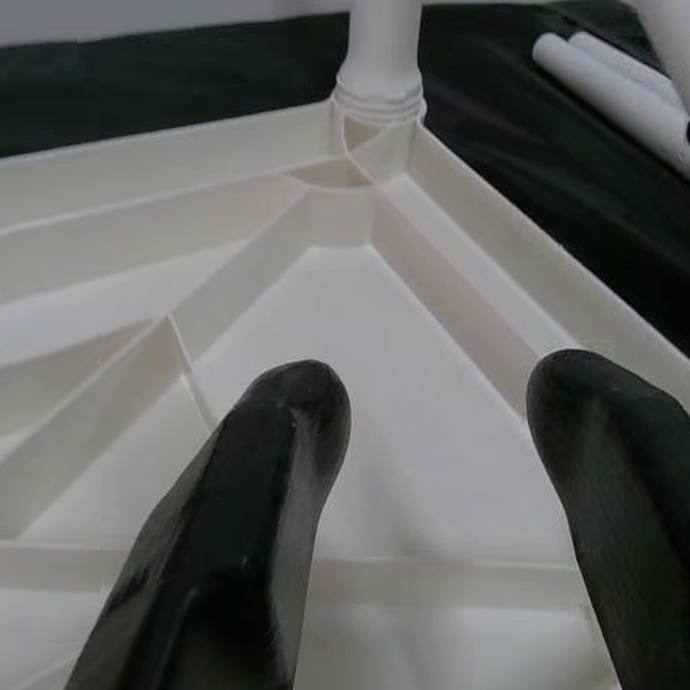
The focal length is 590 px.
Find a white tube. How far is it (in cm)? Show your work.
Location: (654, 121)
Endpoints: (623, 129), (651, 92)
Size in the image = sqrt((651 - 623)^2 + (129 - 92)^2) = 46 px
True size: about 3.3 cm
Depth = focal length * true size / size in the image = 590 * 3.3 / 46 = 42.3 cm
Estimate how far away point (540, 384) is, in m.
0.097
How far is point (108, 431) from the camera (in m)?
0.191
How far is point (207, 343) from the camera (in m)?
0.225
